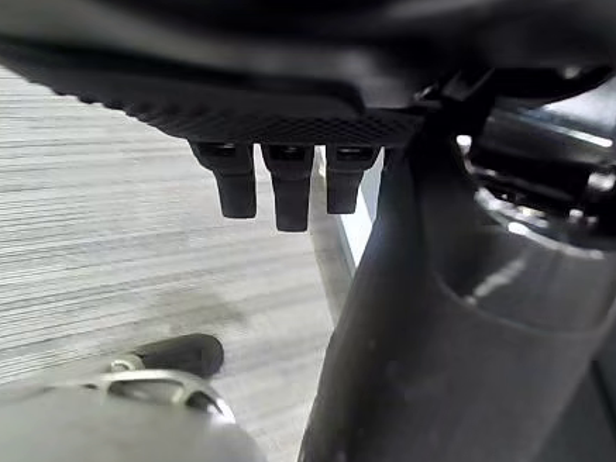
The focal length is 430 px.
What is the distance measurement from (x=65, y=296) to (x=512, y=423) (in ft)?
1.965

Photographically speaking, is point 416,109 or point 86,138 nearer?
point 416,109

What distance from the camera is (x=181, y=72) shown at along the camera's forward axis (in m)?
0.063

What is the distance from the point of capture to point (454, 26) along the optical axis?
2.18 inches

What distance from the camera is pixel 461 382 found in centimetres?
8.4

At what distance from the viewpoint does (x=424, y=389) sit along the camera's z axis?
89 millimetres

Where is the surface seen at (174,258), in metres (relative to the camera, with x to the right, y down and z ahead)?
(-0.186, 0.038, 0.614)

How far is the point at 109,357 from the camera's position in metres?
0.569

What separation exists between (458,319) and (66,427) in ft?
0.619

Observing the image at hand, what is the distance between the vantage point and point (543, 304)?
7.2 centimetres

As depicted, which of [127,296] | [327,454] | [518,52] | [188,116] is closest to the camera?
[518,52]

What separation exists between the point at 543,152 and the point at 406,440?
2.67 inches

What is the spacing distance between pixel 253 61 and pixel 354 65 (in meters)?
0.014

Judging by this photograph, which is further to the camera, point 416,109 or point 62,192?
point 62,192

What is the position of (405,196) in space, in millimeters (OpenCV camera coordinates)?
(19, -7, 81)

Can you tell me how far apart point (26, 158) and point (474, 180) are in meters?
0.665

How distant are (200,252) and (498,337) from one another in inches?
22.85

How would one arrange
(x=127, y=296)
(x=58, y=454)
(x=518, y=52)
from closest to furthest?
(x=518, y=52), (x=58, y=454), (x=127, y=296)

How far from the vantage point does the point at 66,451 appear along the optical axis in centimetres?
17.8

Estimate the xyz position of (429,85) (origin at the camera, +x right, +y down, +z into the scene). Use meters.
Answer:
(0.019, -0.023, 0.065)

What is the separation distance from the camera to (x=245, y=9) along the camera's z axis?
5.6cm

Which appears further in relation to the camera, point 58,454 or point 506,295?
point 58,454

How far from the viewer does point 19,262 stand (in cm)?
56.6
